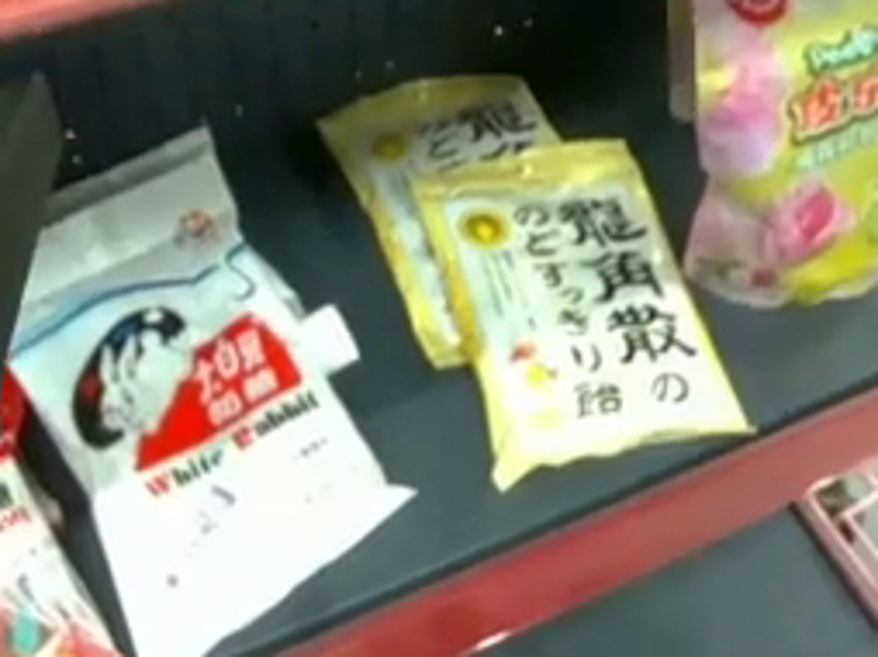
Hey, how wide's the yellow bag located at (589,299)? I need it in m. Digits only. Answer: 0.125
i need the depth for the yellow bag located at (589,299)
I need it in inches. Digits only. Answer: 23.2
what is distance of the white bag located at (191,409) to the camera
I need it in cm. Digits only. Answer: 52.4
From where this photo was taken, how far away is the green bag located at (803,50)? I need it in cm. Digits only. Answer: 53.3
